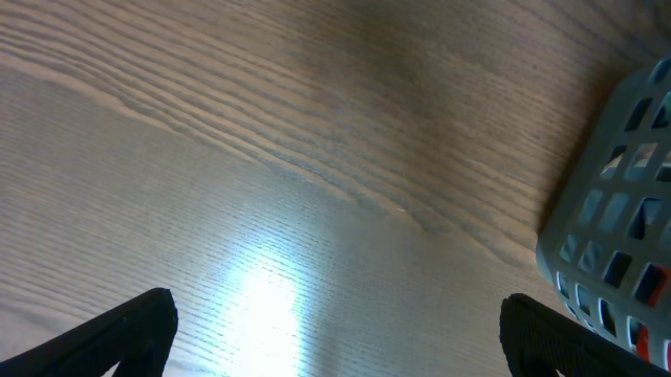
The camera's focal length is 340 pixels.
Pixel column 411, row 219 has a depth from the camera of 29.0 centimeters.
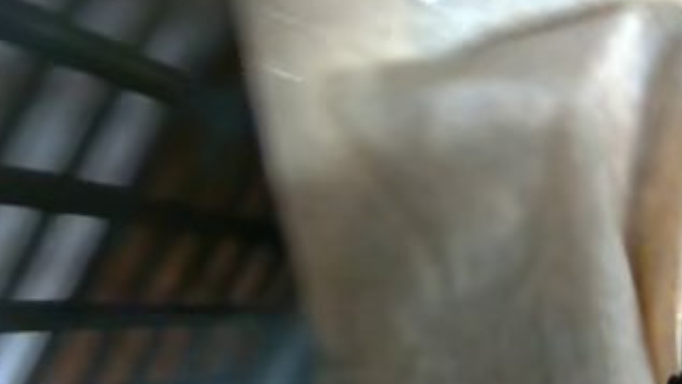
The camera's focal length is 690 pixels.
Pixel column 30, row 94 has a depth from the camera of 15.9 centimeters.
